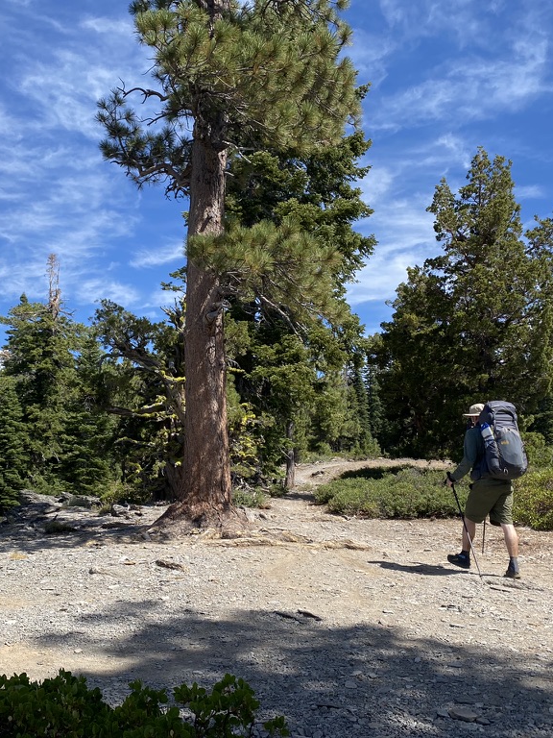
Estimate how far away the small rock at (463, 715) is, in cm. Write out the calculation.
Endpoints: (447, 710), (477, 717)
True size ≈ 15.1 cm
Size in pixels = √((477 − 447)² + (717 − 710)²) = 31 px
Focal length ≈ 610 px
Distance from the camera = focal length × true size / size in pixels = 610 × 15.1 / 31 = 297.1 cm
